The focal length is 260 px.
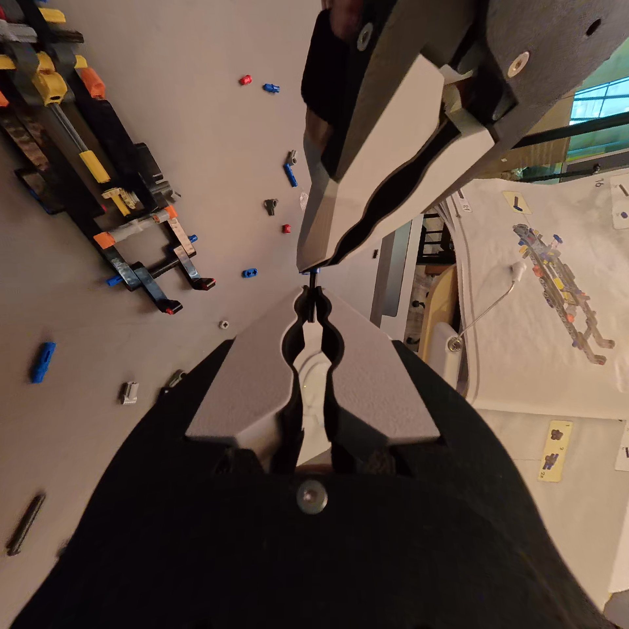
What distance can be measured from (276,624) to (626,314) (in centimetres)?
33.3

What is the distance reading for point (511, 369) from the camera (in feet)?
0.674

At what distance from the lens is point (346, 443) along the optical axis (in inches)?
2.89

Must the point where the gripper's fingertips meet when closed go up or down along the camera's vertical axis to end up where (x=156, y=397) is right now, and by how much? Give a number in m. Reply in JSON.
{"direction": "down", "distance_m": 0.082}

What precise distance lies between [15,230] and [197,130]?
14.0cm

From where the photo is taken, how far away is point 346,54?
0.271ft

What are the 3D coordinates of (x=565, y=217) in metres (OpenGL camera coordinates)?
(0.248, 0.096, -0.260)

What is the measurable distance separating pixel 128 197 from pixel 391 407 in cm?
19.9

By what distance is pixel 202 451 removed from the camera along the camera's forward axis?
0.060 meters

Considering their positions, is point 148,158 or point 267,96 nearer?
point 148,158

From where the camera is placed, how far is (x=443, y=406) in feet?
0.234

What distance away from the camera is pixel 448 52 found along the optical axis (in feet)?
0.245

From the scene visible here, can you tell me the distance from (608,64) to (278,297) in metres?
6.468

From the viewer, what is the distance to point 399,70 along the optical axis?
74 mm

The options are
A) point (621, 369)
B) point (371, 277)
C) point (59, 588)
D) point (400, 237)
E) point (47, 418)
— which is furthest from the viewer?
point (400, 237)

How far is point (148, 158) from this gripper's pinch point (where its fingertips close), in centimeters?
14.8

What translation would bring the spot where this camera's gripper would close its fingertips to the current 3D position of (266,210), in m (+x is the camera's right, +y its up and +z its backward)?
(-0.050, 0.092, -0.118)

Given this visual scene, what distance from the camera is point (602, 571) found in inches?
9.80

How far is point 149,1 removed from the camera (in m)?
0.176

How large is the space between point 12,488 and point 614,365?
43.0 centimetres

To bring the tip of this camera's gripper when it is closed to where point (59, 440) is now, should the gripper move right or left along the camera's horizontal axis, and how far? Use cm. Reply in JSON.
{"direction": "left", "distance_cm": 16.4}

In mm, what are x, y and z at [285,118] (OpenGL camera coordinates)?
(-30, 204, -275)

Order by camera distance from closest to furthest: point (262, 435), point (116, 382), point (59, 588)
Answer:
point (59, 588)
point (262, 435)
point (116, 382)

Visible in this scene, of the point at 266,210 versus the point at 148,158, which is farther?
the point at 266,210

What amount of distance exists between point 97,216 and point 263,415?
0.578ft

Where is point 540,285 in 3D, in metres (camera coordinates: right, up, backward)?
(0.194, 0.025, -0.226)
